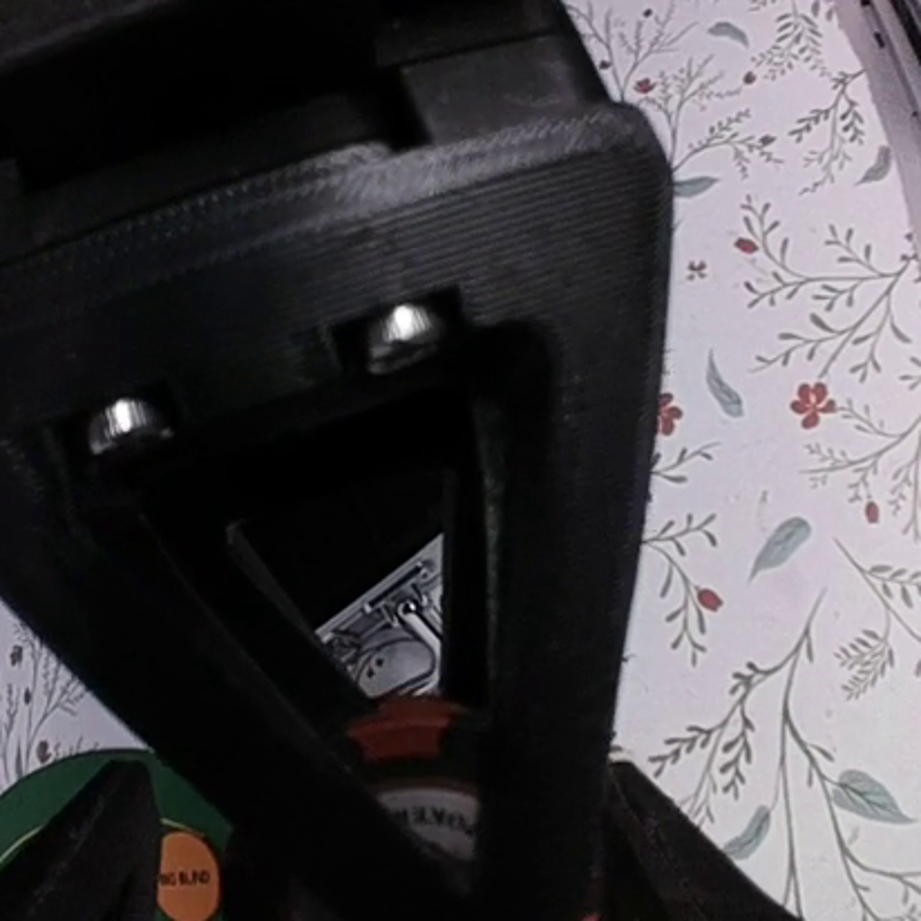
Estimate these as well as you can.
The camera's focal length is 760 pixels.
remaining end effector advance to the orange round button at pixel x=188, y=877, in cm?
13.1 cm

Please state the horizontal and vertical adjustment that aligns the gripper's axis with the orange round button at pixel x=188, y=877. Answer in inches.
3.4 in left, 10.1 in down

